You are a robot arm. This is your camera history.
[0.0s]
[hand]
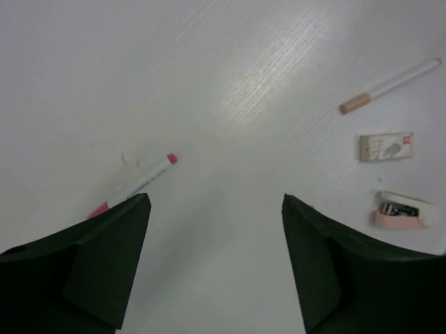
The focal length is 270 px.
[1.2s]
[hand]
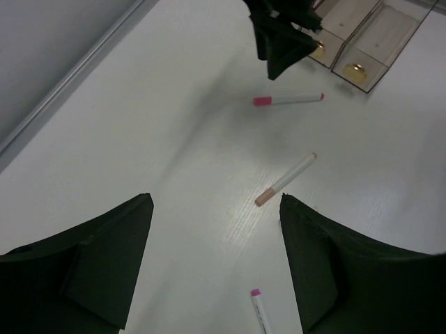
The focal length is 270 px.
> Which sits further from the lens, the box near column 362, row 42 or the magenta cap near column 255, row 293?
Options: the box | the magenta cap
the box
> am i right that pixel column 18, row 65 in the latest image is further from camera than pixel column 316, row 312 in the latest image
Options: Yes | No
Yes
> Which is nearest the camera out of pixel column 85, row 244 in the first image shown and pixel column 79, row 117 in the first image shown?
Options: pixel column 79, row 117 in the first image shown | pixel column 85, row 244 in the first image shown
pixel column 85, row 244 in the first image shown
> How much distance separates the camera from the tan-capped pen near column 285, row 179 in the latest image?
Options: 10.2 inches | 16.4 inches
16.4 inches
